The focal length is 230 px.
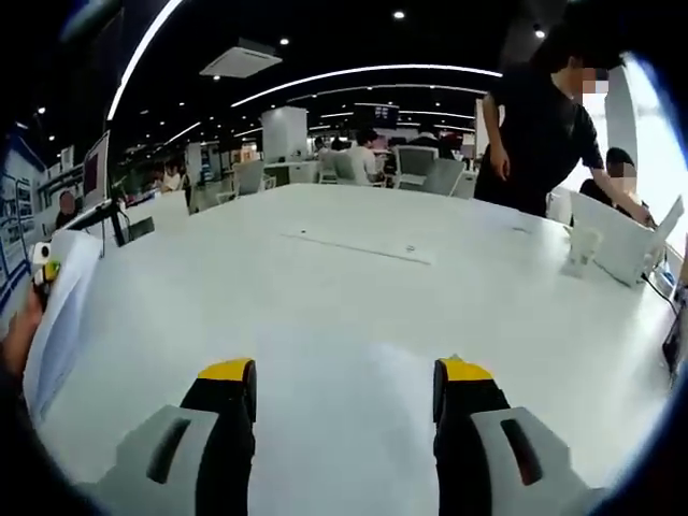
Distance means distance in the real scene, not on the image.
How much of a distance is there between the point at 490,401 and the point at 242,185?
2747 millimetres

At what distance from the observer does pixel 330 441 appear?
10.3cm

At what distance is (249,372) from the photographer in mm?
89

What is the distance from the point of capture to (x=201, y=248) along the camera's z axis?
37.1 centimetres

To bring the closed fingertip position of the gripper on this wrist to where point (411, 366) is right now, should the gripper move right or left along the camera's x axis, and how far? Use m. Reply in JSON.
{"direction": "right", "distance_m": 0.039}

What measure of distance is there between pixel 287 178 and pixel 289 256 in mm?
3489

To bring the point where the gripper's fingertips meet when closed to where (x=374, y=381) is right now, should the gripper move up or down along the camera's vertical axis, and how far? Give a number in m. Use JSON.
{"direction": "down", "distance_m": 0.029}

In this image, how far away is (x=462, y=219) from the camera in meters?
0.499

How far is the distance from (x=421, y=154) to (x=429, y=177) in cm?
93.5

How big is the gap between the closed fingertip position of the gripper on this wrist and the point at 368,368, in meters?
0.037

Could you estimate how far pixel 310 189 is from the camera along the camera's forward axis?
0.881m

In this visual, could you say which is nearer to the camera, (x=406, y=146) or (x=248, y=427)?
(x=248, y=427)

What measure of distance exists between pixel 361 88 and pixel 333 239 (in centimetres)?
542.7

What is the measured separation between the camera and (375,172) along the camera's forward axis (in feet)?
7.291

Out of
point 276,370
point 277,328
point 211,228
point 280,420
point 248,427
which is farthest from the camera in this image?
point 211,228

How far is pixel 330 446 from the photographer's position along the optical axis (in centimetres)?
10.0

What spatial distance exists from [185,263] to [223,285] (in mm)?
131

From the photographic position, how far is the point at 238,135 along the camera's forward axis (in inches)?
174.89

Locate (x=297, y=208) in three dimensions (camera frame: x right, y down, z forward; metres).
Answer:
(-0.129, -0.147, 0.602)

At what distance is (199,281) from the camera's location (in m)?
0.268

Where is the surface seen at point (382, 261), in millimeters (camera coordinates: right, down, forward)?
(52, 0, 308)

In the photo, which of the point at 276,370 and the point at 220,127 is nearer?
the point at 276,370

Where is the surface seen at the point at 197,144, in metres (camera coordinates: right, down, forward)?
(-3.600, -2.867, 4.139)

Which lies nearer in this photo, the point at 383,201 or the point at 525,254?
the point at 525,254

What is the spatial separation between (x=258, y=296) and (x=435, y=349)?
19.1 centimetres

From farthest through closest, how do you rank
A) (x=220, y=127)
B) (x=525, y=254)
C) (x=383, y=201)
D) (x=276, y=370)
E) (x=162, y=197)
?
1. (x=220, y=127)
2. (x=162, y=197)
3. (x=383, y=201)
4. (x=525, y=254)
5. (x=276, y=370)

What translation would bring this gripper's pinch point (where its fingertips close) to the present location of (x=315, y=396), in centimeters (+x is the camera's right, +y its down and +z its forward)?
(-3.1, 3.6, 0.6)
